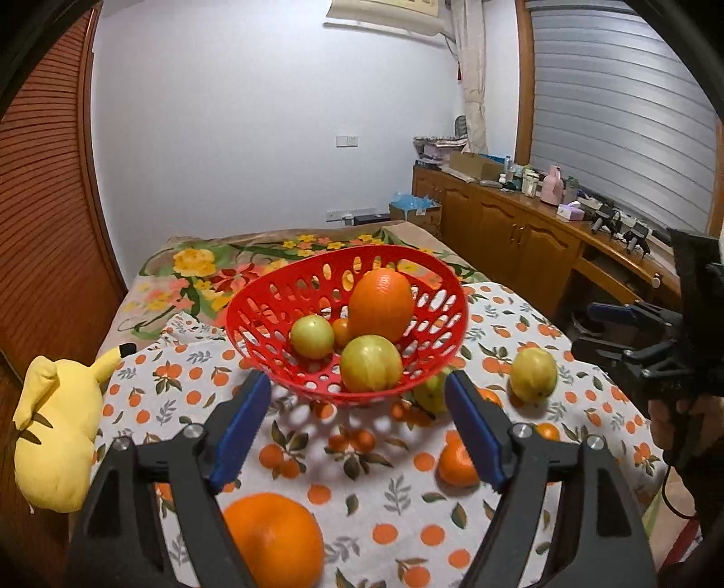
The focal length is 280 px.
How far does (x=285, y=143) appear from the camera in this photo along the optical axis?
1721 mm

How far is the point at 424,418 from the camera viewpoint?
0.265 m

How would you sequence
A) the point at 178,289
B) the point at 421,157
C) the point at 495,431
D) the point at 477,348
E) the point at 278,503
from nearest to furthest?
the point at 495,431 < the point at 278,503 < the point at 477,348 < the point at 178,289 < the point at 421,157

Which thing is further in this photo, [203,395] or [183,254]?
[183,254]

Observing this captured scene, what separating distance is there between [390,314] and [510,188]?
1721 mm

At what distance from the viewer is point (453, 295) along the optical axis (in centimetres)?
29.6

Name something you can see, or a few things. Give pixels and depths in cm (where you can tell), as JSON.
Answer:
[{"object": "orange-print cloth", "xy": [385, 498], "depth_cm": 19.5}, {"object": "big orange", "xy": [276, 538]}, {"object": "red perforated basket", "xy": [272, 294], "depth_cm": 32.8}, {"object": "yellow plush toy", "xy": [54, 434]}]

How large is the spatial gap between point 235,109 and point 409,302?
194.9cm

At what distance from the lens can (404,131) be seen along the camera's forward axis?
1.949m

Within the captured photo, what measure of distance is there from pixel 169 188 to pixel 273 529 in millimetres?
2168

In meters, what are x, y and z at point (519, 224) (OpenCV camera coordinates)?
(0.885, -0.418, 1.308)

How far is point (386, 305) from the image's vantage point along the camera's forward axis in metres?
0.292

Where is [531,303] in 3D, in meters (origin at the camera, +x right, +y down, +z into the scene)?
(0.958, 0.018, 1.338)

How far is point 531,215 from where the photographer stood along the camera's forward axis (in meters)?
1.220

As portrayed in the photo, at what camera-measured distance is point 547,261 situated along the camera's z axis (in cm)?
118.0

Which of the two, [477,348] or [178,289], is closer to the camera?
[477,348]

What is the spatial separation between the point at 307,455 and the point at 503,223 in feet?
5.251

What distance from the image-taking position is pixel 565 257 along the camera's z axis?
42.07 inches
